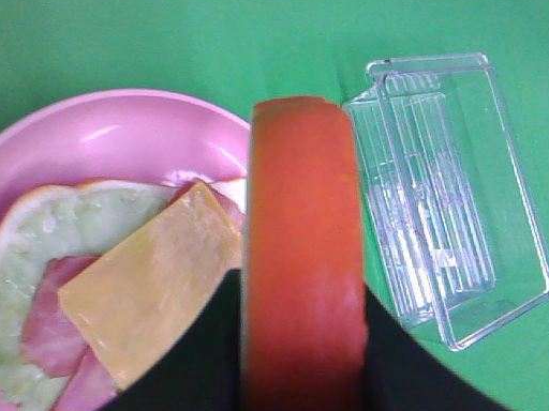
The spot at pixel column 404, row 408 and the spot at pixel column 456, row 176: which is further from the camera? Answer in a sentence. In terms of distance to the camera, between the spot at pixel column 404, row 408 and the spot at pixel column 456, row 176 the larger belongs to the spot at pixel column 456, row 176.
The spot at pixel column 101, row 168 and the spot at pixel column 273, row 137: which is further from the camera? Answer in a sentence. In terms of distance to the camera, between the spot at pixel column 101, row 168 and the spot at pixel column 273, row 137 the larger belongs to the spot at pixel column 101, row 168.
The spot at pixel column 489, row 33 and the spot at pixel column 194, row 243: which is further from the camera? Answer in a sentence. In terms of distance to the camera, between the spot at pixel column 489, row 33 and the spot at pixel column 194, row 243 the larger belongs to the spot at pixel column 489, row 33.
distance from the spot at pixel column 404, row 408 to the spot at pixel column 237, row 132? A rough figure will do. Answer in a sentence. As the crow flies, the spot at pixel column 404, row 408 to the spot at pixel column 237, row 132 is 247 mm.
